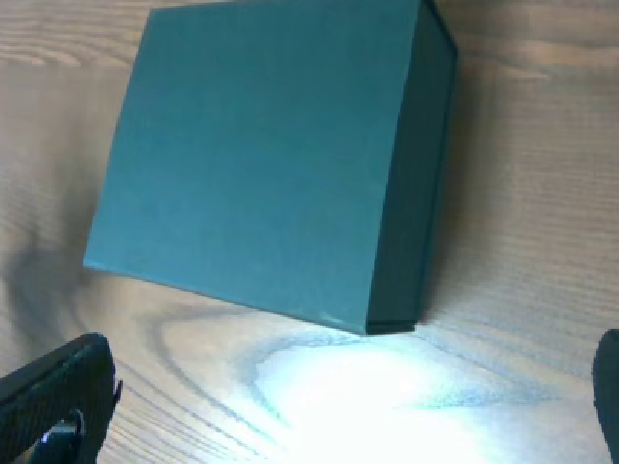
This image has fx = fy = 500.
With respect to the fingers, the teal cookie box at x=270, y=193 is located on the left.
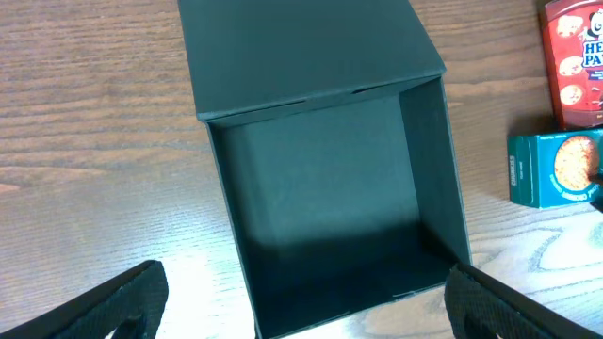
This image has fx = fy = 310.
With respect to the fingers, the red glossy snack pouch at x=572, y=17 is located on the right.
